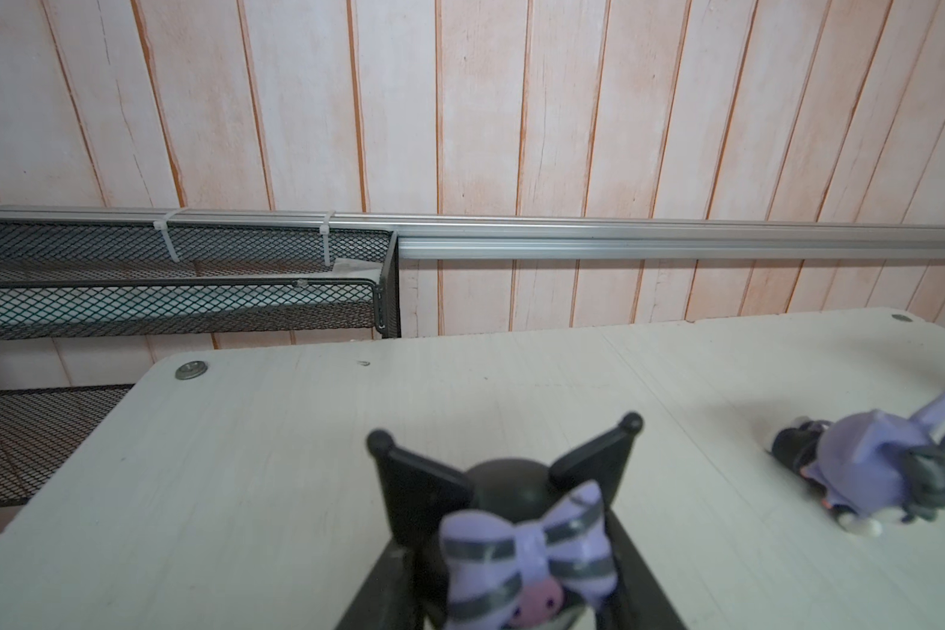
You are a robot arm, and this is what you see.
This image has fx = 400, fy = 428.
1. Give me the side offset to the striped purple bow at (501, 556), measured from the fingertips. (Unit: cm) Format: JSON Positive means right.
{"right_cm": -0.2}
2. Is the figurine at (885, 474) sitting left or right of the fingertips? Format: JSON
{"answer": "right"}
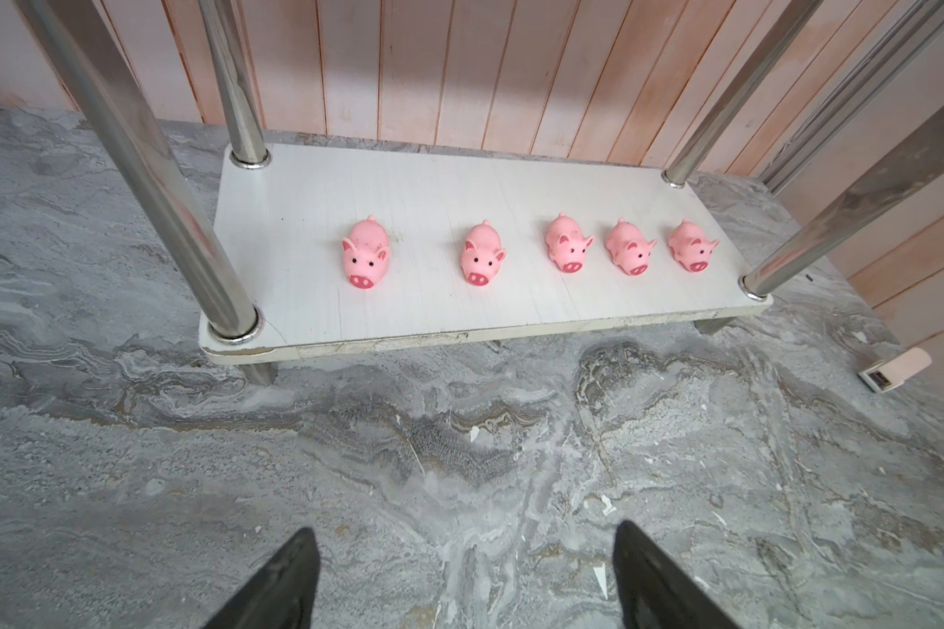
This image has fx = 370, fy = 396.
3. Give me the side offset to the chrome leg at (232, 64), measured from the fingertips. (Unit: cm) Format: JSON Use signs: + is right.
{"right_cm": -15.9}
4. Is the neighbour pig at (568, 242) sitting left or right of the fingertips? Format: JSON
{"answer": "right"}
